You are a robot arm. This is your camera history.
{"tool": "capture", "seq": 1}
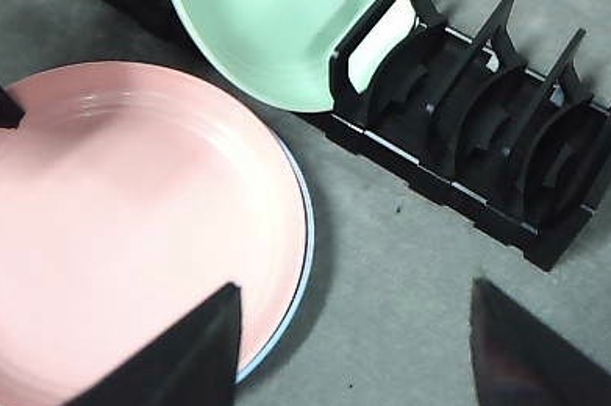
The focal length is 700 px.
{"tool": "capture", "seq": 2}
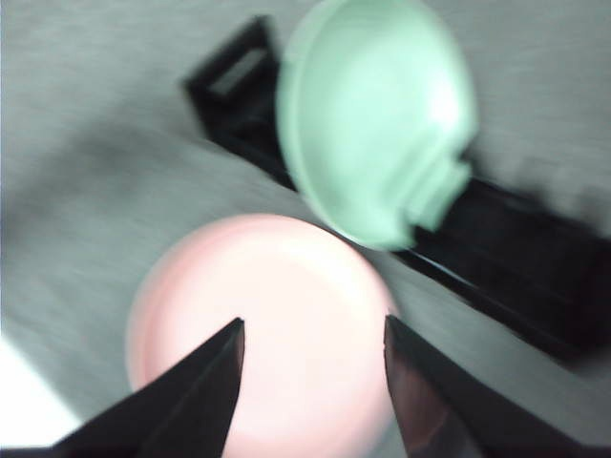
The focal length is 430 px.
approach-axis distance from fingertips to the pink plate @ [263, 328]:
20.5 centimeters
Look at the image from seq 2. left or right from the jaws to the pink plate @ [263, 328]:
left
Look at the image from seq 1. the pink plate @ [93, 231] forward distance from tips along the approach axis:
25.1 centimeters
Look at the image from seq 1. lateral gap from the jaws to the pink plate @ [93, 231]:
left: 14.9 centimeters
